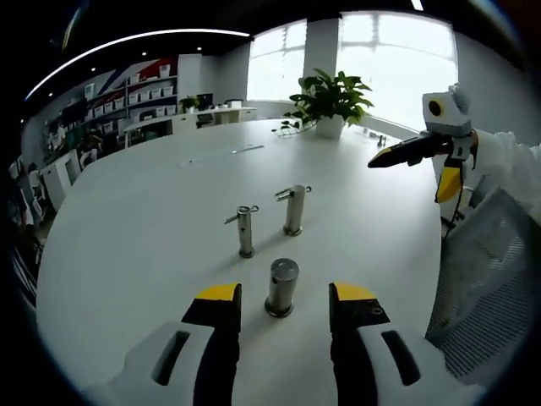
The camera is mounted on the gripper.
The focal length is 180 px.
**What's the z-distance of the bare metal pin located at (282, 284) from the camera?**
11.3 centimetres.

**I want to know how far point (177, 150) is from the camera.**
54.4 centimetres.

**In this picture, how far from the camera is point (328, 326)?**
13.5 centimetres.

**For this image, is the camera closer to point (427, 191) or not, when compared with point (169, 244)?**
No.

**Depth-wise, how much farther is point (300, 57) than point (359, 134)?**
120.7 centimetres.

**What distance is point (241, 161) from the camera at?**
45.6 centimetres.

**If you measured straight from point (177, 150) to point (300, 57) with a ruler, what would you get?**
318.2 centimetres.

